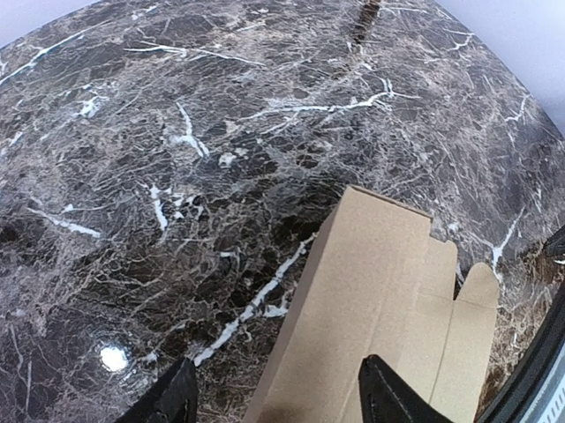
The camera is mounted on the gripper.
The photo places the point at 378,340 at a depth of 12.8 cm.
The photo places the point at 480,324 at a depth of 22.6 cm.
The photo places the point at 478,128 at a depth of 33.3 cm.
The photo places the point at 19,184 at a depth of 21.4 cm.
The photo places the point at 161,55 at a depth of 29.6 cm.
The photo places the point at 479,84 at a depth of 38.2 cm.
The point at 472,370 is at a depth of 20.8 cm.
